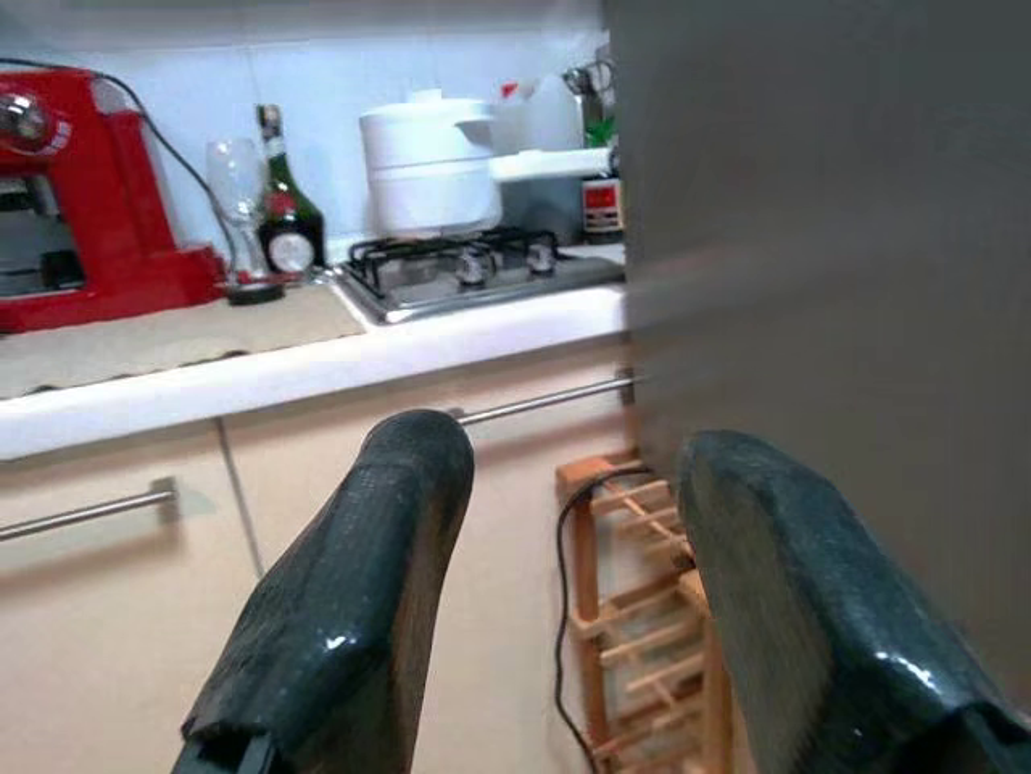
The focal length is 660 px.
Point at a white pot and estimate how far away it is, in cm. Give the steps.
Location: (435, 170)
Edge pixels: (479, 101), (495, 224)
Span in pixels = sqrt((495 - 479)**2 + (224 - 101)**2) = 124 px
Real span ~ 15.9 cm
Distance = focal length * real span / span in pixels = 660 * 15.9 / 124 = 84.6 cm
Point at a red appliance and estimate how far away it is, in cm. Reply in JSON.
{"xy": [73, 141], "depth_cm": 73.0}
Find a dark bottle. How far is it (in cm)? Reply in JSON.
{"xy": [292, 233], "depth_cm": 91.1}
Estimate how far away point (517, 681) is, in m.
0.689
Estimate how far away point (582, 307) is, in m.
0.596
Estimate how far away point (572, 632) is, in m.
0.693
